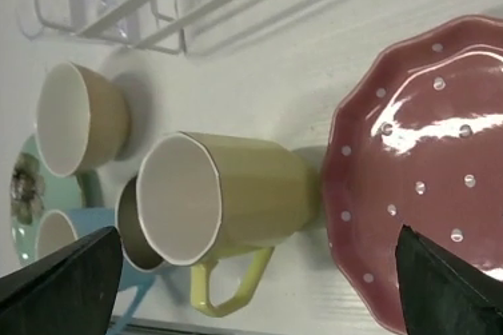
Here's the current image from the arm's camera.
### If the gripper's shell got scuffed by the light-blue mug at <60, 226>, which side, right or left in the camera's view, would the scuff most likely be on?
left

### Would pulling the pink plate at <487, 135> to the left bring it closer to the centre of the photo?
yes

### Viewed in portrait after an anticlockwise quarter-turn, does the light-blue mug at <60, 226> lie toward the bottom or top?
bottom

